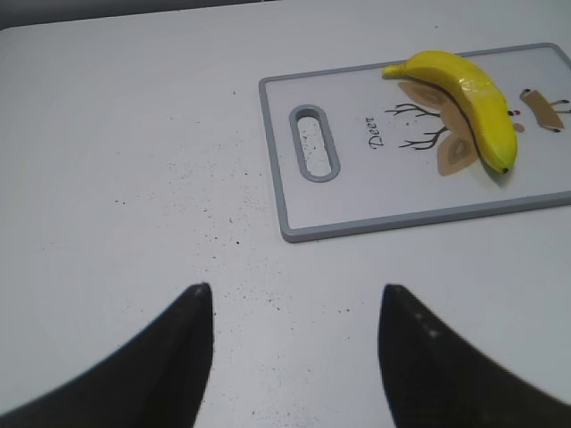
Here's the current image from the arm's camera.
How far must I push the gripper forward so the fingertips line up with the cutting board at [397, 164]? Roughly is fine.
0.31 m more.
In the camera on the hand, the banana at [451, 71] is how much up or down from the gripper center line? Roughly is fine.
Should be 0.04 m up.
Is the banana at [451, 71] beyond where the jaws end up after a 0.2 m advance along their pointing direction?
yes
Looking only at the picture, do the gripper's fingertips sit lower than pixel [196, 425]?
No.
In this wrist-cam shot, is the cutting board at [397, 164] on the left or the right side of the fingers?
right
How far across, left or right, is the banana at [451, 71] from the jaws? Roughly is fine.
0.16 m right, approximately.
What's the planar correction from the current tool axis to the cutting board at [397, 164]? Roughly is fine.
Move the gripper 0.10 m right and 0.04 m down.
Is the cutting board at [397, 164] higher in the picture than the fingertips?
Yes.
